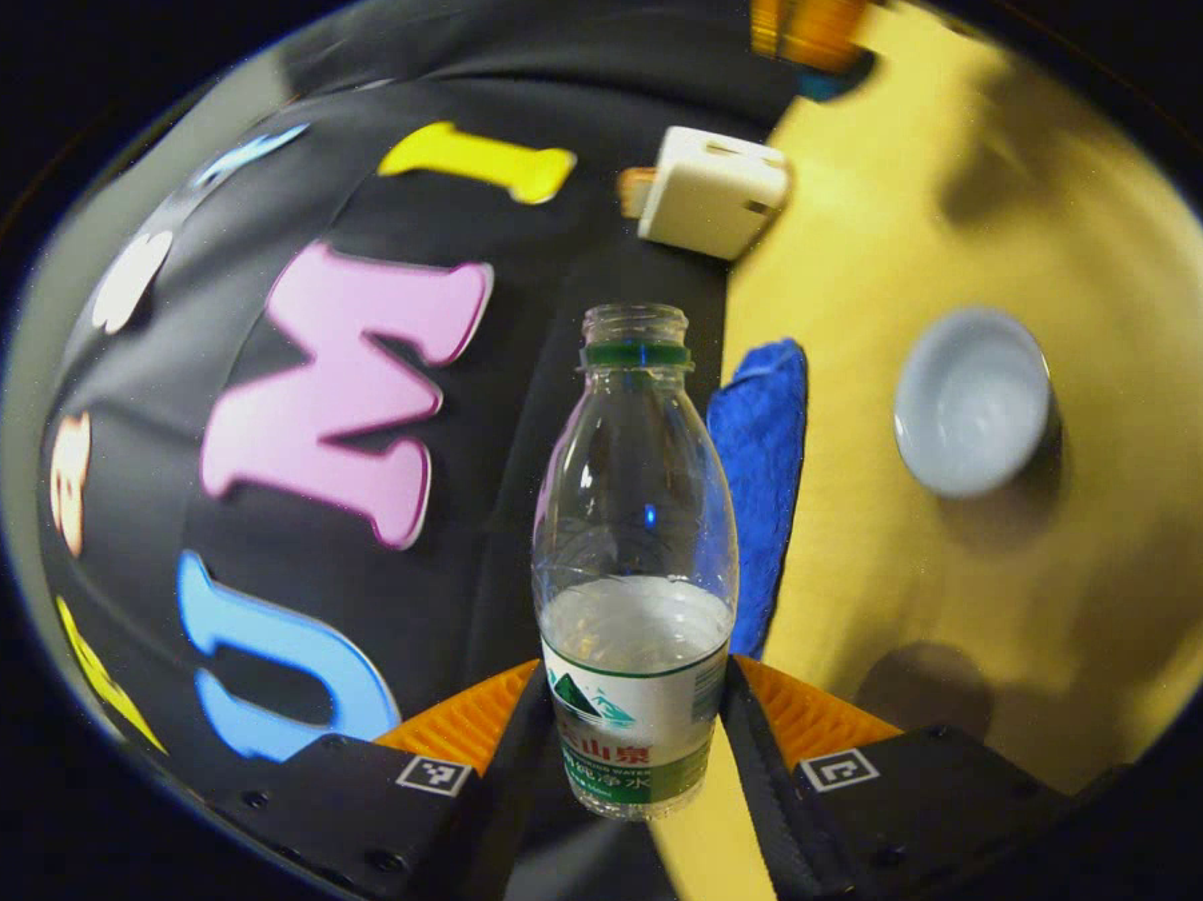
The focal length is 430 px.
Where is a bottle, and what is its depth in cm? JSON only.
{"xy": [636, 549], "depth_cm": 10.2}
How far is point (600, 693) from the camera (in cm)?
10.4
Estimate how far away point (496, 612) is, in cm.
45.0
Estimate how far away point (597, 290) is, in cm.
55.7
